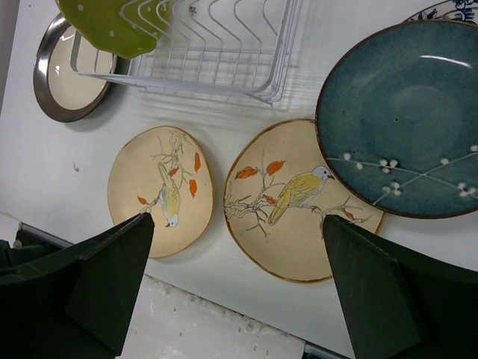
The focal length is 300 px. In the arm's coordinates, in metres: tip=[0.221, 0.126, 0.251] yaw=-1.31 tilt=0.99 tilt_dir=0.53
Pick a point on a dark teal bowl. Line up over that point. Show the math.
Dark teal bowl: at (403, 120)
Going straight down, the gripper lands at: (311, 209)
Gap right in the image ≈ 0.106 m
Gap up in the image ≈ 0.098 m
Image right, in the arm's axes = (cos(yaw), sin(yaw)) = (cos(-1.31), sin(-1.31)) = (0.258, -0.966)
Image up, in the arm's axes = (-sin(yaw), cos(yaw)) = (0.966, 0.258)
Move = gap right × image right + gap up × image up = 0.106 × (0.258, -0.966) + 0.098 × (0.966, 0.258) = (0.122, -0.077) m
New position = tip + move = (0.221, 0.126) + (0.122, -0.077) = (0.343, 0.049) m
Length of the move = √(0.122² + (-0.077)²) = 0.144 m
Lined up before the move (within 0.02 m)? 0.144 ≥ 0.02, so no
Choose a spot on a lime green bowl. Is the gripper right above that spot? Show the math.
Lime green bowl: at (119, 26)
Going straight down, the gripper lands at: (311, 209)
Gap right in the image ≈ -0.246 m
Gap up in the image ≈ 0.256 m
Image right, in the arm's axes = (cos(yaw), sin(yaw)) = (cos(-1.31), sin(-1.31)) = (0.258, -0.966)
Image up, in the arm's axes = (-sin(yaw), cos(yaw)) = (0.966, 0.258)
Move = gap right × image right + gap up × image up = -0.246 × (0.258, -0.966) + 0.256 × (0.966, 0.258) = (0.184, 0.304) m
New position = tip + move = (0.221, 0.126) + (0.184, 0.304) = (0.405, 0.430) m
Length of the move = √(0.184² + 0.304²) = 0.355 m
Lined up (within 0.02 m)? 0.355 ≥ 0.02, so no
